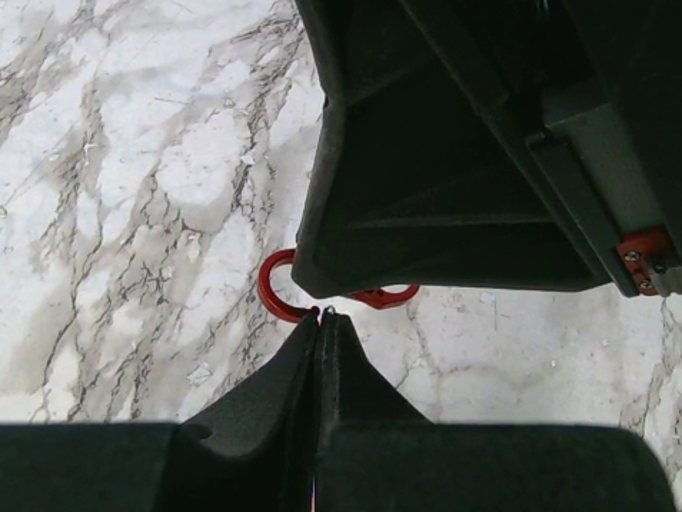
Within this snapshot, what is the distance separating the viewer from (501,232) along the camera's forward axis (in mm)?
122

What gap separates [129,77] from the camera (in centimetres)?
34.2

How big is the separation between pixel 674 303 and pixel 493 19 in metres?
0.255

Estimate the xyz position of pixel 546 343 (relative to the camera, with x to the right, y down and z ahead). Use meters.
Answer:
(0.097, 0.042, 0.262)

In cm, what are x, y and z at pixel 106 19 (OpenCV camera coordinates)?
(-15.3, -15.5, 36.6)

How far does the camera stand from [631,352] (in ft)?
0.854

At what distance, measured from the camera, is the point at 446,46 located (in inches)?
2.73

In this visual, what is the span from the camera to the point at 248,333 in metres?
0.265

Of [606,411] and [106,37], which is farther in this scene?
[106,37]

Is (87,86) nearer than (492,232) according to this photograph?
No

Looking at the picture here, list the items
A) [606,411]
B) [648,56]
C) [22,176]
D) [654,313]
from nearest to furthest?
[648,56] → [606,411] → [654,313] → [22,176]

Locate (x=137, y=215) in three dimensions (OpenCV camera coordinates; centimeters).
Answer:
(-10.7, -2.1, 29.6)

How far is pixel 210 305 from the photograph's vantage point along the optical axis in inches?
10.70

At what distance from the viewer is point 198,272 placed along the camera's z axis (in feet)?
0.919

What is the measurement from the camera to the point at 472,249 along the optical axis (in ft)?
0.417

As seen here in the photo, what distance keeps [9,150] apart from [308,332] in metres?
0.271

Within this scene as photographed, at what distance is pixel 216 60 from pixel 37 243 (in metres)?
0.151

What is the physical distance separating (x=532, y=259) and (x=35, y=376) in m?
0.233

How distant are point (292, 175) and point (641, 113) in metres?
0.251

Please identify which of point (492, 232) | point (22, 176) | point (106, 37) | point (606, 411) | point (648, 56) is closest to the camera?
point (648, 56)

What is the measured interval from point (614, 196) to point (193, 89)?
30.1 centimetres

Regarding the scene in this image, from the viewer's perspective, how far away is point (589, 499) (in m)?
0.030

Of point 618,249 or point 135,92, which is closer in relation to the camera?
point 618,249
